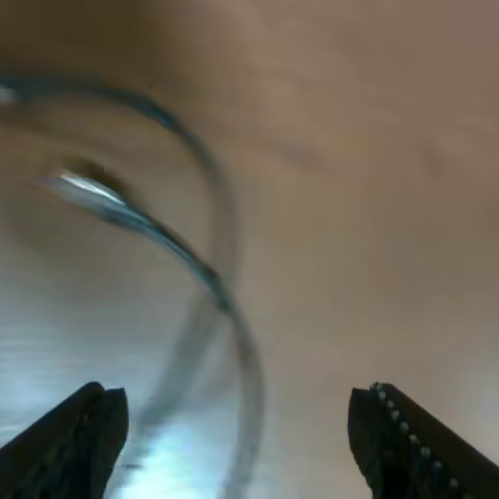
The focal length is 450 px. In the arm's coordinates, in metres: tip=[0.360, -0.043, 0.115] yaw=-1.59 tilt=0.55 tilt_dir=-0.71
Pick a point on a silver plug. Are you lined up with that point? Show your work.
Silver plug: at (88, 187)
Spot straight below the gripper: (142, 311)
Offset right in the image ≈ -0.024 m
Offset up in the image ≈ 0.056 m
Image right, in the arm's axes = (cos(yaw), sin(yaw)) = (cos(-1.59), sin(-1.59)) = (-0.019, -1.000)
Image up, in the arm's axes = (-sin(yaw), cos(yaw)) = (1.000, -0.019)
Move = offset right × image right + offset up × image up = -0.024 × (-0.019, -1.000) + 0.056 × (1.000, -0.019) = (0.056, 0.023) m
Target = tip + move = (0.360, -0.043) + (0.056, 0.023) = (0.416, -0.020) m
Distance to move = √(0.056² + 0.023²) = 0.061 m
Lined up (within 0.02 m)? 0.061 ≥ 0.02, so no
